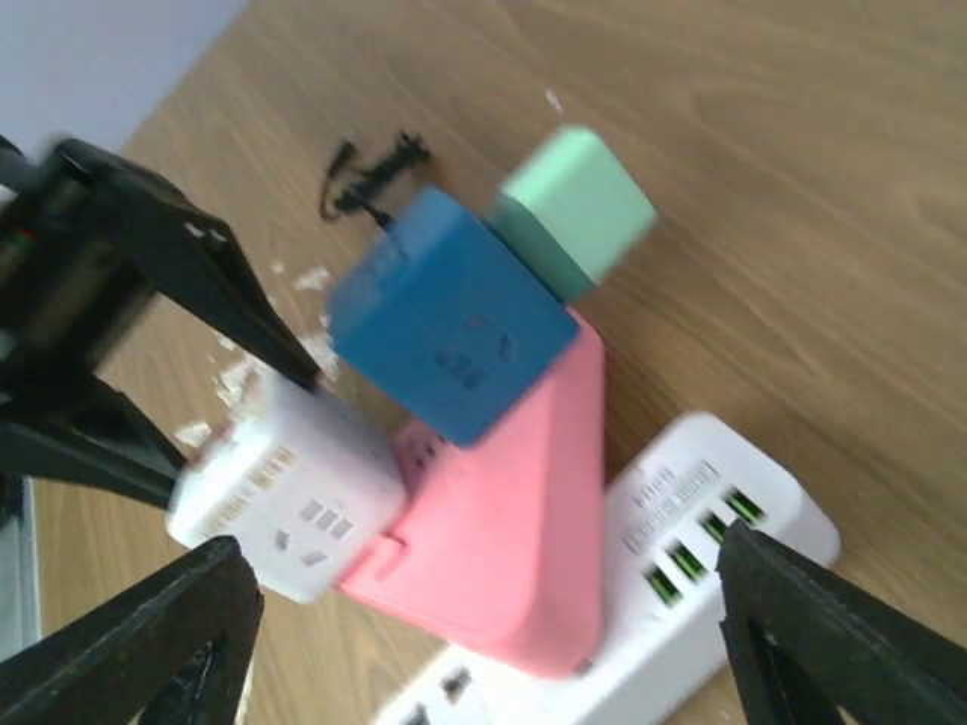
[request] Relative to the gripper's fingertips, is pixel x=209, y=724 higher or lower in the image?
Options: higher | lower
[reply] lower
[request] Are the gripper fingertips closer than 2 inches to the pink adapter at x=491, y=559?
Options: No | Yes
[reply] No
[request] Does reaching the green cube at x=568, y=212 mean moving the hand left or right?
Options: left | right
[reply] right
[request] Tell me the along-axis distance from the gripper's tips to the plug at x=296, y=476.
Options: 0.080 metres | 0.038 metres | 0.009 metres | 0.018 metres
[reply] 0.080 metres
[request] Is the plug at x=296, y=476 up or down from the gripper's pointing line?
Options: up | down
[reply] down
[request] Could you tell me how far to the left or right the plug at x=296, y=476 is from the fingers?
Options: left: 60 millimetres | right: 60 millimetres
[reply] left: 60 millimetres
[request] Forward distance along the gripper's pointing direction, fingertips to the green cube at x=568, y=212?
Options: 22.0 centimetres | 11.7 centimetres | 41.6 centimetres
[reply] 11.7 centimetres
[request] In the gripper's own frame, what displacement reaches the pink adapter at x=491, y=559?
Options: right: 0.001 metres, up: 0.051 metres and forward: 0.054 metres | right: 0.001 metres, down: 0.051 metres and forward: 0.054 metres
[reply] right: 0.001 metres, down: 0.051 metres and forward: 0.054 metres
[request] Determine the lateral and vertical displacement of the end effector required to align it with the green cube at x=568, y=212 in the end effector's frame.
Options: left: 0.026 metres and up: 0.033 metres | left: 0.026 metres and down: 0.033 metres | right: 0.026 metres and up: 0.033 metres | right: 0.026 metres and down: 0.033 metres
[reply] right: 0.026 metres and up: 0.033 metres
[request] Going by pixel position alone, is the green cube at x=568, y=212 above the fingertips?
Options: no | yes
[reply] yes
